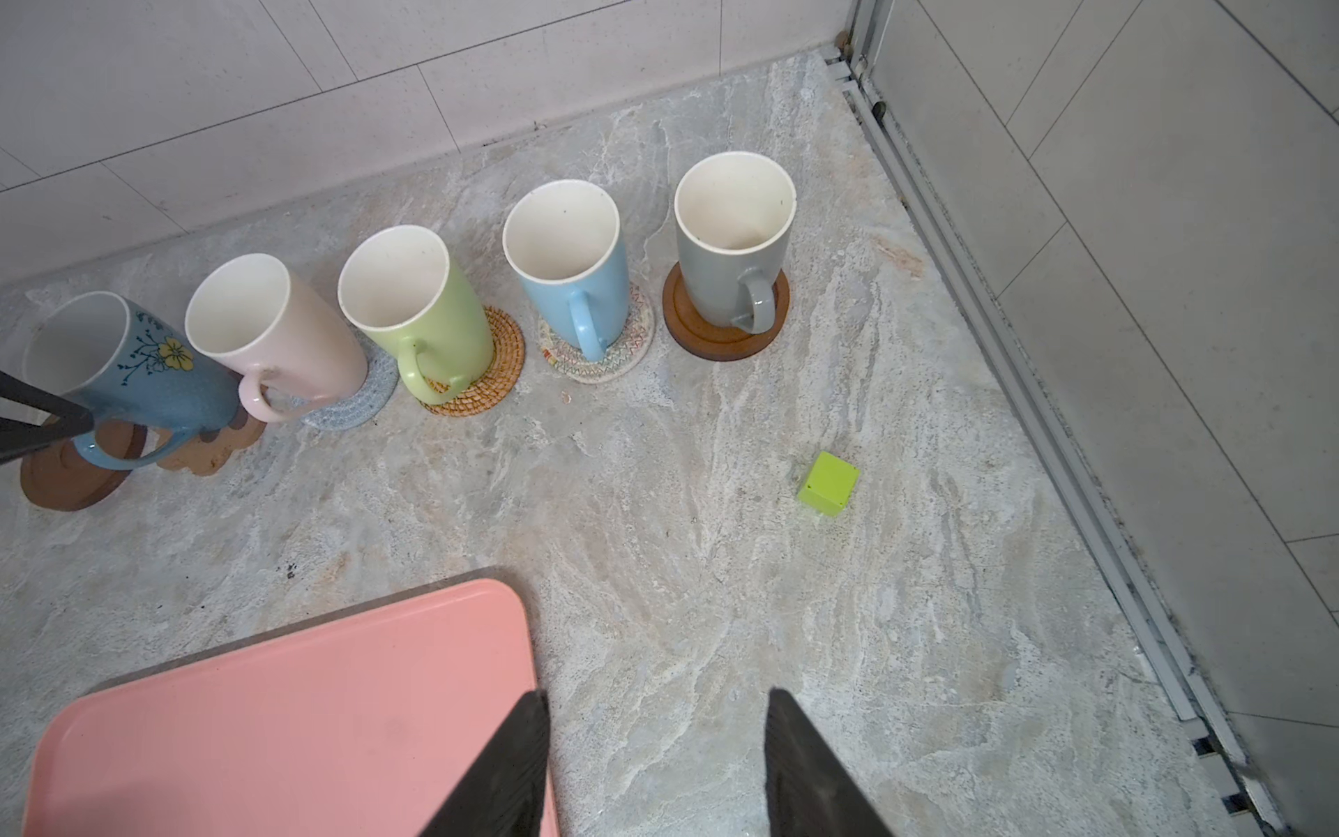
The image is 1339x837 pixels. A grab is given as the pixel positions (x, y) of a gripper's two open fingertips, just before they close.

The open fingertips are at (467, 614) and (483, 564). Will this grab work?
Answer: Yes

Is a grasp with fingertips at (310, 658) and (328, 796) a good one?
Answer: No

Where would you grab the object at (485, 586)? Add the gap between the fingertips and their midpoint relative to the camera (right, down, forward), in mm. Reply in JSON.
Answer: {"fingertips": [[433, 563], [471, 628]], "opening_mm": 58, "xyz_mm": [-152, 109, 363]}

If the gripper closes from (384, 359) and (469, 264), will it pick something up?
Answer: Yes

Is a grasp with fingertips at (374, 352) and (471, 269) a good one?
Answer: Yes

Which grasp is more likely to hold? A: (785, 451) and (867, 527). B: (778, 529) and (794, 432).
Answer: A

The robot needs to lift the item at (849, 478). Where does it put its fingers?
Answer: [[792, 471], [856, 506]]

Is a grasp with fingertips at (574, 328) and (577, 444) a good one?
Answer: No

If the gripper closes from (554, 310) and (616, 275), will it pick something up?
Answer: No

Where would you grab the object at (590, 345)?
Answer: [[525, 314], [640, 266]]

